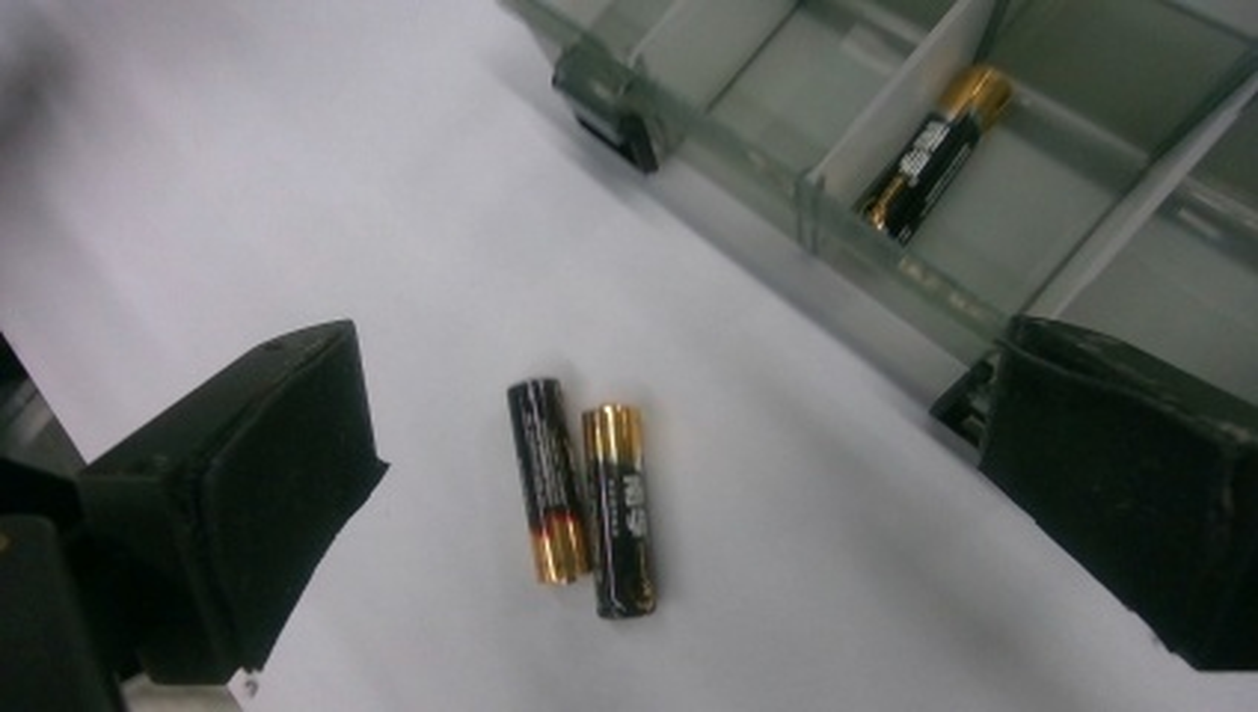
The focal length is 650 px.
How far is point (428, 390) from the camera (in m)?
0.181
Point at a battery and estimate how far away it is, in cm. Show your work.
Position in the image: (612, 422)
Endpoints: (608, 404), (627, 614)
Apparent size = sqrt((627 - 608)^2 + (614 - 404)^2) = 211 px
Real size ≈ 4.8 cm
Depth = focal length * real size / apparent size = 650 * 4.8 / 211 = 14.8 cm
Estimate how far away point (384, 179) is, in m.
0.198
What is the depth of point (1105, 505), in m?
0.072
